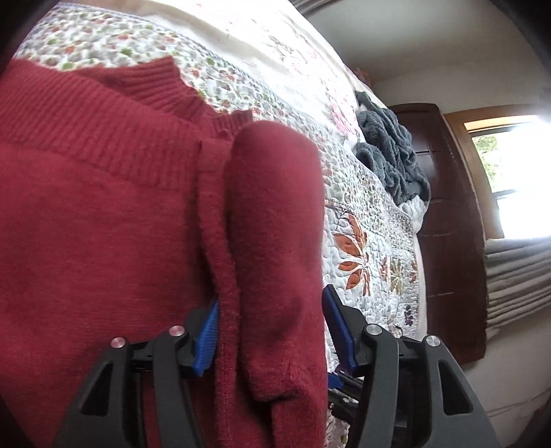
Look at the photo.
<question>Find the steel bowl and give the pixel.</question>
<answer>The camera can't see the steel bowl from here.</answer>
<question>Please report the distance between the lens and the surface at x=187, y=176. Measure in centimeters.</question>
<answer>12.7 centimeters, roughly.</answer>
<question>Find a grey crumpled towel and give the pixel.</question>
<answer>x=388, y=155</answer>
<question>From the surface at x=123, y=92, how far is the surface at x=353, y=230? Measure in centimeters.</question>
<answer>roughly 35.5 centimeters</answer>
